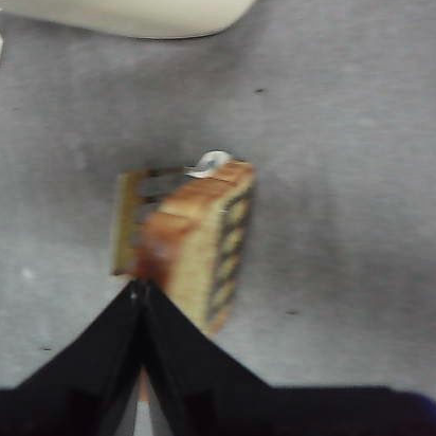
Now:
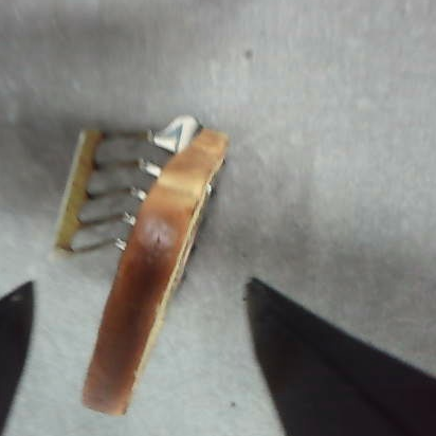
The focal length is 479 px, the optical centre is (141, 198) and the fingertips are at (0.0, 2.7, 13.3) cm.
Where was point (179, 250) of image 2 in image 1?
[175, 262]
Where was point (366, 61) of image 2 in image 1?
[363, 84]
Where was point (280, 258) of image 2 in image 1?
[315, 272]
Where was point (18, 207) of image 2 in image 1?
[92, 241]
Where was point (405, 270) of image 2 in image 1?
[433, 275]
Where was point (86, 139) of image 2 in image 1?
[127, 179]
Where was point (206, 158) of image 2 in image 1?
[214, 185]
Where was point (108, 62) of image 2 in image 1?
[147, 112]
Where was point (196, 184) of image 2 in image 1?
[193, 208]
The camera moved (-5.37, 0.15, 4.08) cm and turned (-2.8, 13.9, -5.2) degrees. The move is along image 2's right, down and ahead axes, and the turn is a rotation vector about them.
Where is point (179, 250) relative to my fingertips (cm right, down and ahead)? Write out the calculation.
Match in image 1: (175, 262)
Lens distortion: small
Corrected for the turn = (175, 262) rotated by (2.8, -13.9, 5.2) degrees = (53, 236)
Shift in x = 53 - 179 = -126 px
Pixels from centre = 53 - 141 = -88 px
Depth = (focal length * move right - pixels from centre * move ahead) / shift = (479 * (-5.37) - (-88) * 4.08) / (-126) = (-2572.23 - (-359.04)) / (-126) = -2213.19 / (-126) = 17.6 cm
Right of the camera = (x - centre x) * depth / focal length = (179 - 141) * 17.6 / 479 = 1.4 cm
Down from the camera = (y - centre y) * depth / focal length = (250 - 198) * 17.6 / 479 = 1.9 cm
Offset = (right, down, depth) - fingertips = (1.4, 1.9, 17.6) - (0.0, 2.7, 13.3) = (1.4, -0.8, 4.3) cm
Between the fingers? no
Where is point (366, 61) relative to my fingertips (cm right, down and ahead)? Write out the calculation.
Match in image 1: (363, 84)
Lens distortion: small
Corrected for the turn = (363, 84) rotated by (2.8, -13.9, 5.2) degrees = (245, 83)
Shift in x = 245 - 366 = -121 px
Pixels from centre = 245 - 141 = 104 px
Depth = (focal length * move right - pixels from centre * move ahead) / shift = (479 * (-5.37) - 104 * 4.08) / (-121) = (-2572.23 - 424.32) / (-121) = -2996.55 / (-121) = 24.8 cm
Right of the camera = (x - centre x) * depth / focal length = (366 - 141) * 24.8 / 479 = 11.6 cm
Down from the camera = (y - centre y) * depth / focal length = (61 - 198) * 24.8 / 479 = -7.1 cm
Offset = (right, down, depth) - fingertips = (11.6, -7.1, 24.8) - (0.0, 2.7, 13.3) = (11.6, -9.8, 11.5) cm
Between the fingers? no
